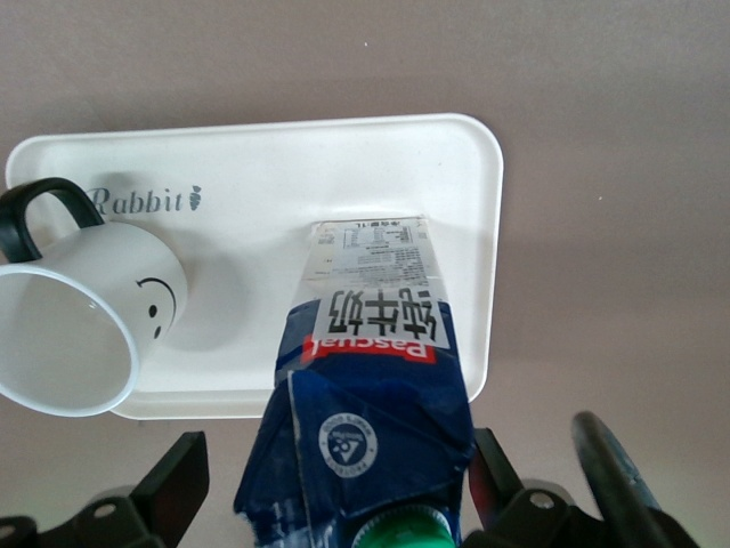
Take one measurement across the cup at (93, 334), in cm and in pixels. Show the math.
True size ≈ 12.4 cm
Opposite edges: (93, 206), (93, 413)
Size in pixels = 413 - 206 = 207 px
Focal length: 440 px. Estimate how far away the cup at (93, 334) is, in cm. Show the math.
Depth = focal length × true size / size in pixels = 440 × 12.4 / 207 = 26.4 cm
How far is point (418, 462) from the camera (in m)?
0.117
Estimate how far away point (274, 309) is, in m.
0.316
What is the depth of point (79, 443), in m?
0.379
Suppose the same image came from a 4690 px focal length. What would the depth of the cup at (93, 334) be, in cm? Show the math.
Depth = focal length × true size / size in pixels = 4690 × 12.4 / 207 = 280.9 cm
